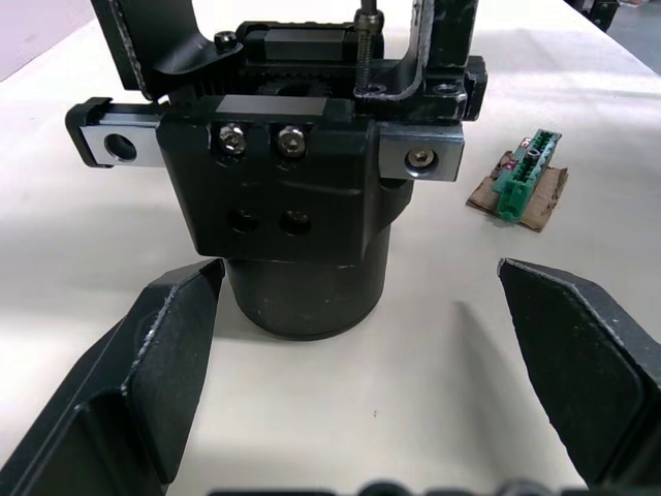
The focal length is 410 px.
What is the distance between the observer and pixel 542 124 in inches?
7.69

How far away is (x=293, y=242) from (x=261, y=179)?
0.01 m

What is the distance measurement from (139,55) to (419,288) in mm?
91

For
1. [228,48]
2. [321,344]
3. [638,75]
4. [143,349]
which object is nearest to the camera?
[143,349]

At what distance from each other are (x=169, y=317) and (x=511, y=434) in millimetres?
77

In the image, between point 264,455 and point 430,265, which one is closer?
point 264,455

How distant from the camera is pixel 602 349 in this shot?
63 millimetres

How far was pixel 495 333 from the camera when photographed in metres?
0.11

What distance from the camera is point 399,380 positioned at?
100 millimetres

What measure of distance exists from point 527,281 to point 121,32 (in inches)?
3.56

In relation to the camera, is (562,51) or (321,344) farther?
(562,51)

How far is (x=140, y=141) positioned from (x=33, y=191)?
122mm

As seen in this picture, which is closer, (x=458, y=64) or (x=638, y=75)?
(x=458, y=64)

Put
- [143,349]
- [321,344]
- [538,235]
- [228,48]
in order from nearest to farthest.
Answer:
[143,349] < [228,48] < [321,344] < [538,235]

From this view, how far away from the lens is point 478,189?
0.15 metres

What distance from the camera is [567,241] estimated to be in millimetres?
137

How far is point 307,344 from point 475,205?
84 mm

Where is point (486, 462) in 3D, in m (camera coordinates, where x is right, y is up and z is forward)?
(0.034, -0.046, 0.085)

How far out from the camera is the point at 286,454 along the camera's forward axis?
0.293 ft

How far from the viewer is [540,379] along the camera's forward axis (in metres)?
0.08

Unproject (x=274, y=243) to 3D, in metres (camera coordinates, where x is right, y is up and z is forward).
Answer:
(-0.010, 0.001, 0.074)

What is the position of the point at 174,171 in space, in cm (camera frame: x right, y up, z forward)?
(-2.6, 1.3, 6.8)

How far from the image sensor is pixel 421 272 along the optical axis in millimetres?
125
